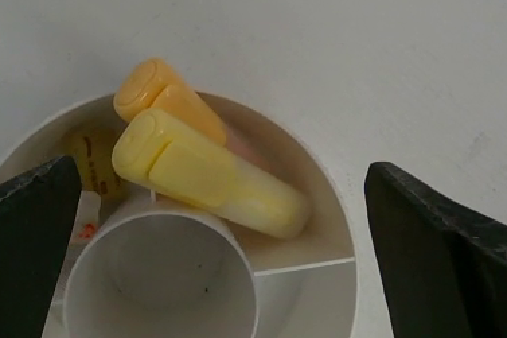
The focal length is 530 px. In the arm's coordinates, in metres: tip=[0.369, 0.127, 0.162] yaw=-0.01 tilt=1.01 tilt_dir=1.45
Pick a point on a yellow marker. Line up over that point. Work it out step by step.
Yellow marker: pixel (210, 175)
Spot straight below the gripper: (209, 172)
Gap right in the image ≈ 0.000 m
Gap up in the image ≈ -0.001 m
Image right, in the arm's axes = (cos(yaw), sin(yaw)) = (cos(-0.01), sin(-0.01)) = (1.000, -0.010)
Image up, in the arm's axes = (-sin(yaw), cos(yaw)) = (0.010, 1.000)
Move = gap right * image right + gap up * image up = 0.000 * (1.000, -0.010) + (-0.001) * (0.010, 1.000) = (0.000, -0.001) m
Target = tip + move = (0.369, 0.127) + (0.000, -0.001) = (0.369, 0.126) m
Distance to move = sqrt(0.000^2 + (-0.001)^2) = 0.001 m
Already lined up (within 0.02 m)? 0.001 < 0.02, so yes
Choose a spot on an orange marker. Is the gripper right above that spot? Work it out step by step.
Orange marker: pixel (171, 94)
Spot straight below the gripper: (209, 172)
Gap right in the image ≈ -0.013 m
Gap up in the image ≈ 0.026 m
Image right, in the arm's axes = (cos(yaw), sin(yaw)) = (cos(-0.01), sin(-0.01)) = (1.000, -0.010)
Image up, in the arm's axes = (-sin(yaw), cos(yaw)) = (0.010, 1.000)
Move = gap right * image right + gap up * image up = -0.013 * (1.000, -0.010) + 0.026 * (0.010, 1.000) = (-0.013, 0.026) m
Target = tip + move = (0.369, 0.127) + (-0.013, 0.026) = (0.356, 0.153) m
Distance to move = sqrt((-0.013)^2 + 0.026^2) = 0.029 m
Lined up (within 0.02 m)? 0.029 >= 0.02, so no
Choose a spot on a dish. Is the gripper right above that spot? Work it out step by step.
Dish: pixel (283, 330)
Spot straight below the gripper: (209, 172)
Gap right in the image ≈ 0.045 m
Gap up in the image ≈ -0.075 m
Image right, in the arm's axes = (cos(yaw), sin(yaw)) = (cos(-0.01), sin(-0.01)) = (1.000, -0.010)
Image up, in the arm's axes = (-sin(yaw), cos(yaw)) = (0.010, 1.000)
Move = gap right * image right + gap up * image up = 0.045 * (1.000, -0.010) + (-0.075) * (0.010, 1.000) = (0.044, -0.075) m
Target = tip + move = (0.369, 0.127) + (0.044, -0.075) = (0.413, 0.052) m
Distance to move = sqrt(0.044^2 + (-0.075)^2) = 0.087 m
Lined up (within 0.02 m)? 0.087 >= 0.02, so no
